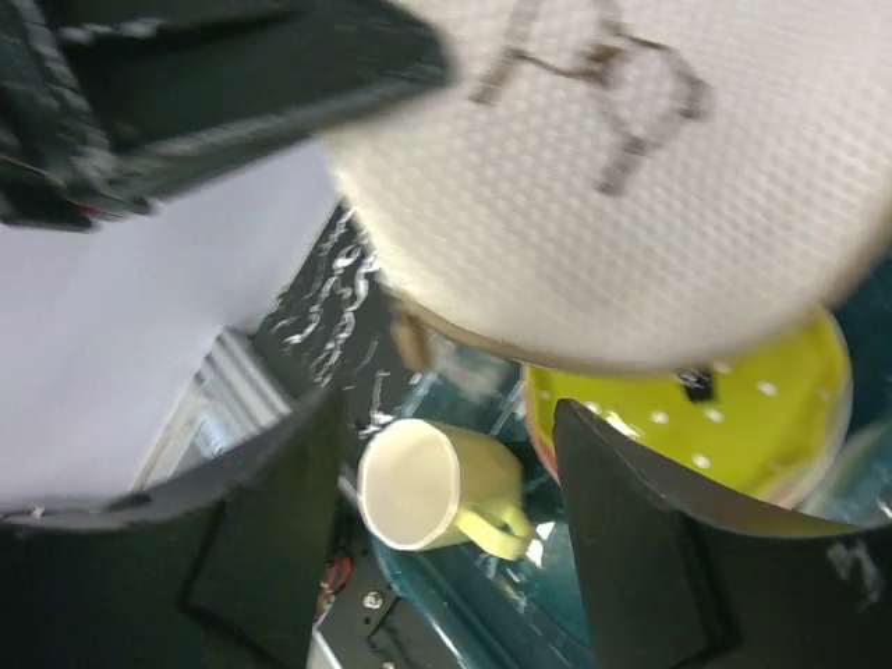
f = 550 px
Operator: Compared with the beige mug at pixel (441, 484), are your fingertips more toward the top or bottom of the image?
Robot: top
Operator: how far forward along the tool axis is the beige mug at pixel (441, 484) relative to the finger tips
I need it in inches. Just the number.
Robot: 2.9
